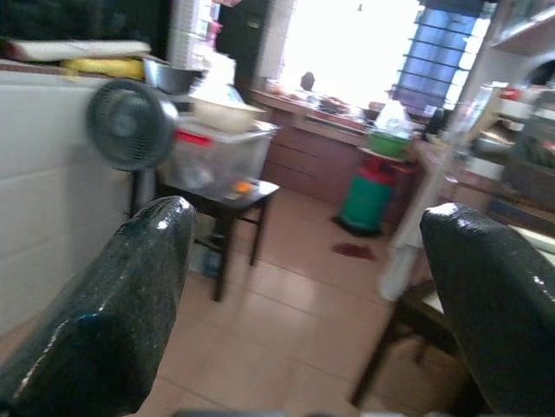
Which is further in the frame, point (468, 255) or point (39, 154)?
point (39, 154)

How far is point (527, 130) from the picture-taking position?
1102mm

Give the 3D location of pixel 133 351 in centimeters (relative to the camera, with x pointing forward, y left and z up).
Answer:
(6.4, 2.6, -2.7)

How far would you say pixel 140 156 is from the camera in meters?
0.925

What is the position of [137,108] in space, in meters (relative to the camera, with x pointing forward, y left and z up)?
(0.921, 0.369, 0.250)

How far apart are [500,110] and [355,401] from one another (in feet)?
3.337

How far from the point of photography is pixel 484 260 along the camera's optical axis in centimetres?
7.3

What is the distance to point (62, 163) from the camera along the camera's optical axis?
1008mm

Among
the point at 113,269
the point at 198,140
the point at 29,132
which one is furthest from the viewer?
the point at 198,140

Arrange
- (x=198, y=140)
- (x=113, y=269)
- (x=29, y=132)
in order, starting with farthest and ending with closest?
1. (x=198, y=140)
2. (x=29, y=132)
3. (x=113, y=269)

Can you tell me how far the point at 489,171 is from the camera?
120.2cm

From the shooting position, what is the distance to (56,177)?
1006 mm

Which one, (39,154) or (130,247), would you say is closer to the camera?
(130,247)

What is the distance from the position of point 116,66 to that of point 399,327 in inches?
45.10

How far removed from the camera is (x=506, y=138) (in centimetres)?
114.5

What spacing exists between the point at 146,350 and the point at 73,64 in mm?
1123

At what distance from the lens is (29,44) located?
0.862 metres

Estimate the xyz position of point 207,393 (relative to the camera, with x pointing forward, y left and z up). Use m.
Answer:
(1.008, 0.203, -0.544)

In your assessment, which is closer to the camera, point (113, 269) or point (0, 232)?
point (113, 269)

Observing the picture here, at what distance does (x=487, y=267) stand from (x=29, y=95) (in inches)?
42.44

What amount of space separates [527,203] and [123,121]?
120.9 centimetres

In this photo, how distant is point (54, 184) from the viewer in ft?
3.293

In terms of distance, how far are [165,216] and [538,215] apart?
1.274 metres
